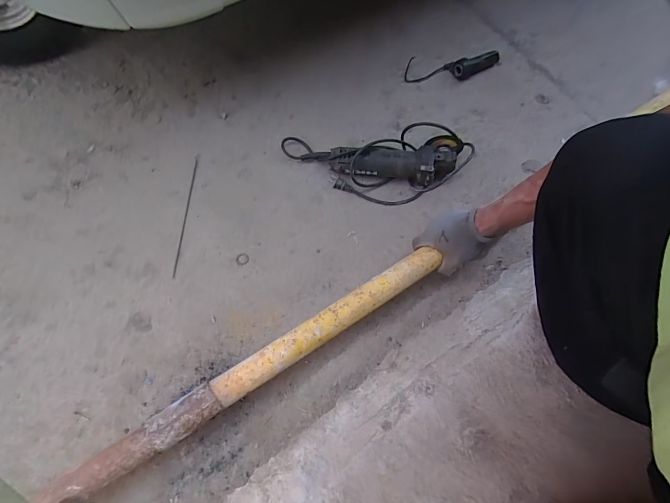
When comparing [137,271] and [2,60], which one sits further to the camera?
[2,60]

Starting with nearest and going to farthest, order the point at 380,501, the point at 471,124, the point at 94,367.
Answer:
the point at 380,501
the point at 94,367
the point at 471,124

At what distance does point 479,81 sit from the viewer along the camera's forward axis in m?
0.94

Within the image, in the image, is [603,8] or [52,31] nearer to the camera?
[52,31]

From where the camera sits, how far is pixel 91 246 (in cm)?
72.6

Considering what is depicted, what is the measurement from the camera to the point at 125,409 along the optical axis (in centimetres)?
61.5

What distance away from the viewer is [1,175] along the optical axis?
2.592ft

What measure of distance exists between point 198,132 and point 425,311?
25.96 inches

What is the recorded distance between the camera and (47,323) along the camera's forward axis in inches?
26.67

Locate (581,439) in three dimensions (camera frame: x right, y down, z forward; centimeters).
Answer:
(36.9, 28.0, 53.3)

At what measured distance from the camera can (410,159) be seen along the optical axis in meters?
0.77

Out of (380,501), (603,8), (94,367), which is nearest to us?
(380,501)

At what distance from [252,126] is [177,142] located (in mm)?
177

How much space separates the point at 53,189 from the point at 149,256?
295 millimetres

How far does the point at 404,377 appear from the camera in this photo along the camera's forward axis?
2.036 ft

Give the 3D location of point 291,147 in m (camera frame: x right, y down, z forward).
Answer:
(-0.098, -0.238, 0.815)

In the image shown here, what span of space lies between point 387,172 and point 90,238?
2.077 feet

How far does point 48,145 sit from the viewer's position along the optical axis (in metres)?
0.83

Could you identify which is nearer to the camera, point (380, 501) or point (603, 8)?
point (380, 501)

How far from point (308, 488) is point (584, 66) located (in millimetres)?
1247

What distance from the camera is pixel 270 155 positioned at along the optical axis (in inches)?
32.50

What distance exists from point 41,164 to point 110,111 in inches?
7.73

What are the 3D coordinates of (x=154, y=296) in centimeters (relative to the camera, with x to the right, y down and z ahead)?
(-34.3, 8.6, 68.1)
